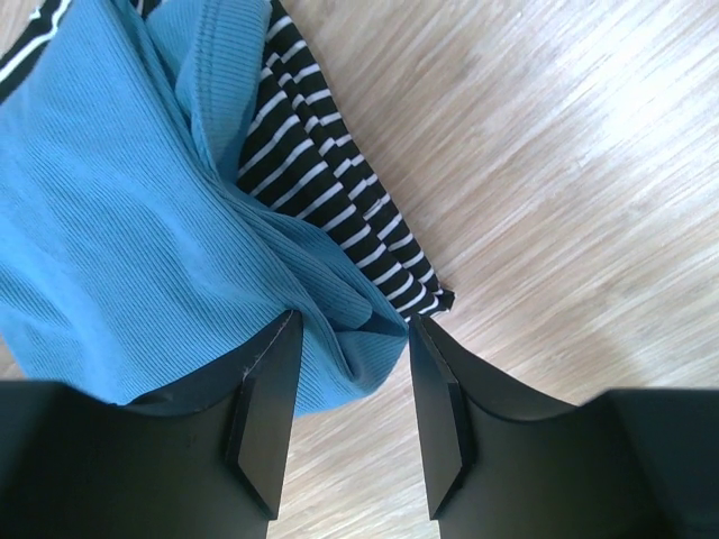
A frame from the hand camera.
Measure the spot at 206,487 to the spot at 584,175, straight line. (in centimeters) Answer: Close to 16.5 cm.
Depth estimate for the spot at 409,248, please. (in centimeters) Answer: Around 18.0 cm.
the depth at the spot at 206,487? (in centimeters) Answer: Maybe 6.3 cm.
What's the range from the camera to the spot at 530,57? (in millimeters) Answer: 155 mm.
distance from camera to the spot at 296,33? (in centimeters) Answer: 16.2 cm.
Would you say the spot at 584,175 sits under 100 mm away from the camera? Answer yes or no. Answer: no
